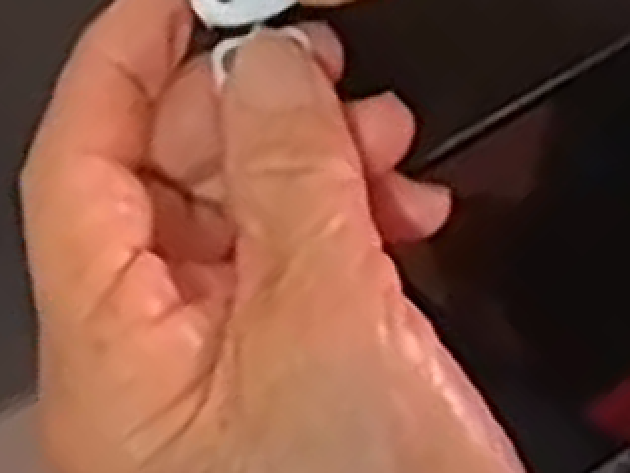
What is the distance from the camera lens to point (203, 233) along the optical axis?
11.08 inches

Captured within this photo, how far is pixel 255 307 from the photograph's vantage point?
0.245 m

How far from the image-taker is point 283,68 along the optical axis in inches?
10.64

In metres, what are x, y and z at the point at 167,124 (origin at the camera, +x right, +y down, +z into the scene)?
(-0.027, -0.020, 0.278)

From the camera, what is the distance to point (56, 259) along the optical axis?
248mm

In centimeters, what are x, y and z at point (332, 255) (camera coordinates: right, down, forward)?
(0.3, 0.3, 24.6)

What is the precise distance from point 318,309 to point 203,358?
19 mm

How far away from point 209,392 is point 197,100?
0.207 feet

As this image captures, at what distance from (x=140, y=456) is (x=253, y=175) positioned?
5.1cm

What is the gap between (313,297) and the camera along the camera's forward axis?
0.242 metres

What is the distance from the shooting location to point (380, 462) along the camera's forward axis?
239mm

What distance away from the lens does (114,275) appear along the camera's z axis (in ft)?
0.796

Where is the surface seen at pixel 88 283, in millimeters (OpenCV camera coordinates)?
(-36, 7, 242)

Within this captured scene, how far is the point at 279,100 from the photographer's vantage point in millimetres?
266

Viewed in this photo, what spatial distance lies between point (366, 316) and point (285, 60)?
54mm

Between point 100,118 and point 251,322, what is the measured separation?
44 millimetres

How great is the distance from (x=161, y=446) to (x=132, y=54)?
69 mm

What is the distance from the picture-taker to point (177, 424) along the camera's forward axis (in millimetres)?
237
